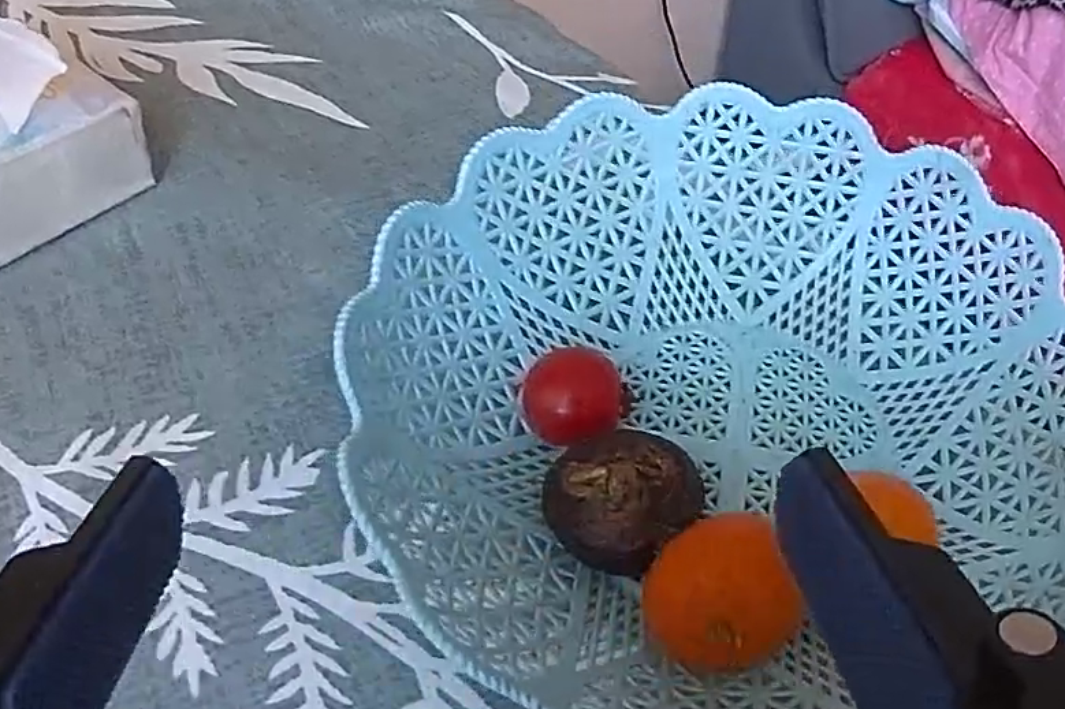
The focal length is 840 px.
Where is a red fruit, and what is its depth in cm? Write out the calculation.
Location: (573, 394)
Edge pixels: (520, 416), (619, 374)
Size in the image = √((619 - 520)² + (416 - 374)²) = 108 px
Real size ≈ 3.0 cm
Distance = focal length · real size / size in the image = 840 · 3.0 / 108 = 23.3 cm
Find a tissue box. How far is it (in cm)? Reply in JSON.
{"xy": [3, 144], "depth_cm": 26.4}
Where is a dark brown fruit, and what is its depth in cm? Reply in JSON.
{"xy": [621, 496], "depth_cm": 19.9}
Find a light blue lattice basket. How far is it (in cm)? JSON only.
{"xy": [762, 205], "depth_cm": 27.6}
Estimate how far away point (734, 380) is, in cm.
25.2
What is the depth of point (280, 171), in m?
0.332
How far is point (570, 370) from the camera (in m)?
0.231
